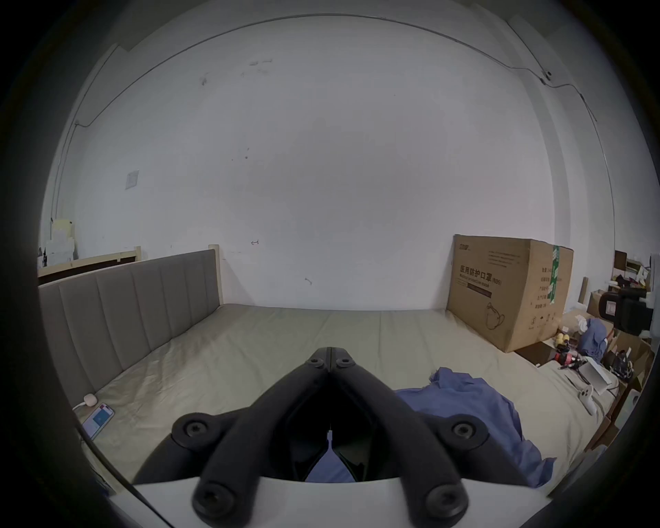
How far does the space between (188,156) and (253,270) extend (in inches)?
39.07

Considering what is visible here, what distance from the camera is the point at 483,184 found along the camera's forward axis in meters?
1.02

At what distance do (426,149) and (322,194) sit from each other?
2.432ft

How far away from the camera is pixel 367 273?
3.721 feet

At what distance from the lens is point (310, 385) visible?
0.07 m

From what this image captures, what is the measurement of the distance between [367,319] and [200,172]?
1.42 meters

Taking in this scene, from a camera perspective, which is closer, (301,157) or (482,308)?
(482,308)

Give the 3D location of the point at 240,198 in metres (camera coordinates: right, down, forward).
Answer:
(-0.553, -0.404, 1.072)

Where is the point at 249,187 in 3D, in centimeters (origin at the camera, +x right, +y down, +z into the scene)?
(-49.2, -46.7, 106.2)

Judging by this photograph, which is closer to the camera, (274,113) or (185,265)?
(185,265)

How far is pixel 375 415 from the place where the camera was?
54 mm

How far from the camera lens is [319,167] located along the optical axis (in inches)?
41.02

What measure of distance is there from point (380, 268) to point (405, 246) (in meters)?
0.20

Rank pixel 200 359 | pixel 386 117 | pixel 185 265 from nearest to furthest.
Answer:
pixel 200 359 < pixel 185 265 < pixel 386 117

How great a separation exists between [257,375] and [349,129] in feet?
4.32

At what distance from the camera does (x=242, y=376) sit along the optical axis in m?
0.51

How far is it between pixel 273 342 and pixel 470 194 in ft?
4.78

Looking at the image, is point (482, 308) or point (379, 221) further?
point (379, 221)

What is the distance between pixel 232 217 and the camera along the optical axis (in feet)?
3.57

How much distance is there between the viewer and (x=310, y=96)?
3.150ft

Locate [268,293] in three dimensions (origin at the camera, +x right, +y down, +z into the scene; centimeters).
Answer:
(-38.4, 17.7, 115.8)

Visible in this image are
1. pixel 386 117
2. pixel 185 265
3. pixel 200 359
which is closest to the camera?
pixel 200 359

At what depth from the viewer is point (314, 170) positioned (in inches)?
41.13
